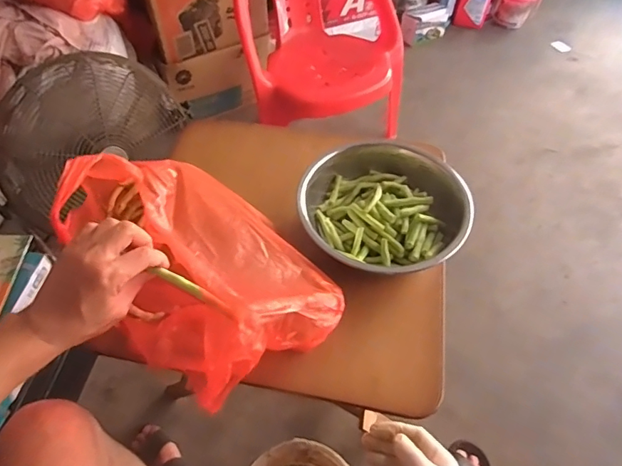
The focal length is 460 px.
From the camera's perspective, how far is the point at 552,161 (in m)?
1.542

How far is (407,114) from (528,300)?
30.42 inches

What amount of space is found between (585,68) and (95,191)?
1959mm

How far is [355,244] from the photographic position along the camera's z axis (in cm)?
66.2

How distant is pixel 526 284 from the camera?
121.9cm

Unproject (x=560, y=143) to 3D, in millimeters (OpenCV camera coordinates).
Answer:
(824, -299, 1570)

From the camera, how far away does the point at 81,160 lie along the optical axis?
0.508 m

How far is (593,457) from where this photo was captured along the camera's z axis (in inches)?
38.46

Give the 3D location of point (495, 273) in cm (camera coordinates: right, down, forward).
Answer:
(49.1, 10.8, 125.8)

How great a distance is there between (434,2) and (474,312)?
1434mm

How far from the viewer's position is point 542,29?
2.164 meters

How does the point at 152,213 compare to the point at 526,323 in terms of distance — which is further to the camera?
the point at 526,323

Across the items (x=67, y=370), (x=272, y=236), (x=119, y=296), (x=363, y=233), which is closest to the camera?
(x=119, y=296)

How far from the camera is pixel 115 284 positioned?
16.24 inches

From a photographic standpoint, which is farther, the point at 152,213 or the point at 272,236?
the point at 272,236

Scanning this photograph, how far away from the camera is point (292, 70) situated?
4.637ft

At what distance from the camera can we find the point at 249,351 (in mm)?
462

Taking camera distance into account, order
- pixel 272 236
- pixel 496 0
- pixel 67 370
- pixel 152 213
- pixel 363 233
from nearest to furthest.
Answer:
pixel 152 213 < pixel 272 236 < pixel 363 233 < pixel 67 370 < pixel 496 0

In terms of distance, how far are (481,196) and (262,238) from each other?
983 mm

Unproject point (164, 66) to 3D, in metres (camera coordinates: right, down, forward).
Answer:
(-0.460, -0.521, 1.393)

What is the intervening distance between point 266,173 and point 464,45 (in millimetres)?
1533

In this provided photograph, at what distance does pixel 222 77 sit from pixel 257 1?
26.4 centimetres

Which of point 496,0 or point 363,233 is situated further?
point 496,0
